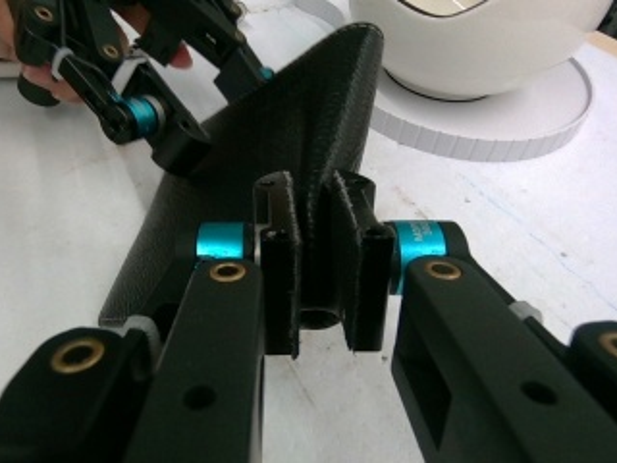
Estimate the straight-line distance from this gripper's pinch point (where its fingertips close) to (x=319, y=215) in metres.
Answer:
0.016

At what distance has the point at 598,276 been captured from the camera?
7.78 inches

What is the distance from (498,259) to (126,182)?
18.7 cm

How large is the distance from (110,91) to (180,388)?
0.447 feet

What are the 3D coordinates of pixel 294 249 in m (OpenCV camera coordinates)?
(-0.003, 0.004, 0.083)

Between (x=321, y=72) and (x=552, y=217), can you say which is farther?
(x=552, y=217)

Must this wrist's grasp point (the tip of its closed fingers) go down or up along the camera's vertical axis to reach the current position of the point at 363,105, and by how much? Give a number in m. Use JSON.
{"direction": "up", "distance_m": 0.041}

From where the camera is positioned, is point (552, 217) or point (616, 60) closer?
point (552, 217)

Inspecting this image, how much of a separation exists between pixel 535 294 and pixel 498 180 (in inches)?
2.83

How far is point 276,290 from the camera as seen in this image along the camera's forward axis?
3.39 inches

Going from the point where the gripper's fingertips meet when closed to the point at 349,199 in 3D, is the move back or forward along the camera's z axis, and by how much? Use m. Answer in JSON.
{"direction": "back", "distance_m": 0.019}

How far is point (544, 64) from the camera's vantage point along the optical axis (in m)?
0.221

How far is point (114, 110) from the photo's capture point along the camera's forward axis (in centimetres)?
14.6

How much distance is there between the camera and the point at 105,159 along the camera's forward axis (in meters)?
0.224

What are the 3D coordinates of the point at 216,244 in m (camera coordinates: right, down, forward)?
(-0.019, 0.003, 0.084)

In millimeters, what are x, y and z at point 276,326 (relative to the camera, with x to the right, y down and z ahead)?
(-7, 20, 89)

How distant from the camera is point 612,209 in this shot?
226 millimetres

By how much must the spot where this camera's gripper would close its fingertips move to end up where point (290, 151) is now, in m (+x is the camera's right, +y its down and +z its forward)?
(-0.006, -0.029, 0.006)

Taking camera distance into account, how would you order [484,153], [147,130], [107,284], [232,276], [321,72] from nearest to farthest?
[232,276] < [321,72] < [147,130] < [107,284] < [484,153]

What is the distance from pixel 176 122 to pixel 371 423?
0.423 ft

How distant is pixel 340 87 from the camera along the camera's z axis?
11.5 centimetres

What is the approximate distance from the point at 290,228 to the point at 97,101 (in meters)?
0.106

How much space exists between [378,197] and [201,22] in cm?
12.2

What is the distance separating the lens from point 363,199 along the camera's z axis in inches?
3.73

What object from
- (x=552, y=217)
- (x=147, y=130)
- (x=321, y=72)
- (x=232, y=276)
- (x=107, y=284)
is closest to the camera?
(x=232, y=276)

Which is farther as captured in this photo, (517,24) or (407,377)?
(517,24)

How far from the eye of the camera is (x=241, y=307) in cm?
6.4
